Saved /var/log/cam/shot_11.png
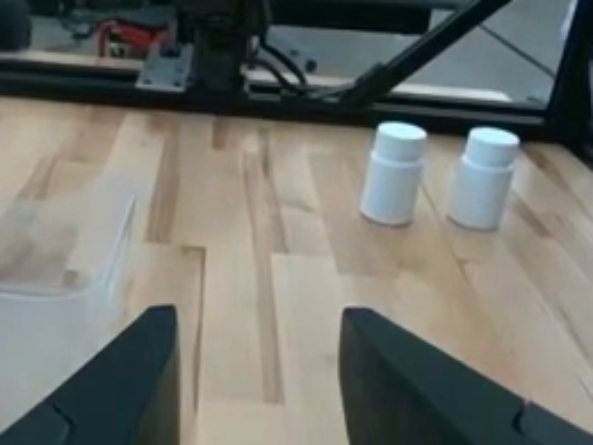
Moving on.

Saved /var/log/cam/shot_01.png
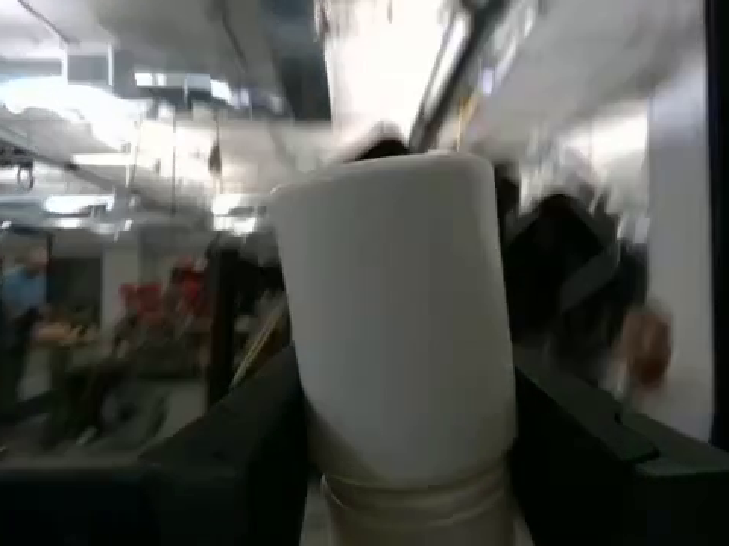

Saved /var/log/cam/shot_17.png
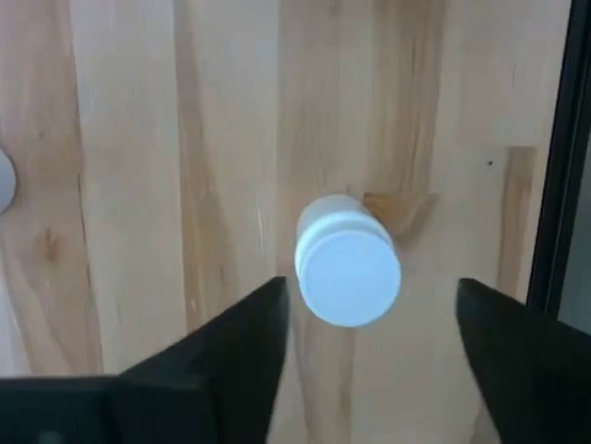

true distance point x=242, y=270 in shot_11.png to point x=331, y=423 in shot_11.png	138mm
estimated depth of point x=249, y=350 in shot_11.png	411mm
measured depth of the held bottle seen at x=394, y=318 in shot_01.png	79mm
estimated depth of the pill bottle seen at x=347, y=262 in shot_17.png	133mm
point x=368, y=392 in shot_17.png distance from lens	219mm
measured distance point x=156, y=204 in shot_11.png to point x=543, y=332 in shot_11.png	273mm
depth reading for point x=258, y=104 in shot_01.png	3597mm
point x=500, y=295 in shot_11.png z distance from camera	503mm
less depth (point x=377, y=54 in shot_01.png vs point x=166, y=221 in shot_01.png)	point x=377, y=54 in shot_01.png
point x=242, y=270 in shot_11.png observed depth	481mm
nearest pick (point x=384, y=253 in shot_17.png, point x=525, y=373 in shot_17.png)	point x=525, y=373 in shot_17.png
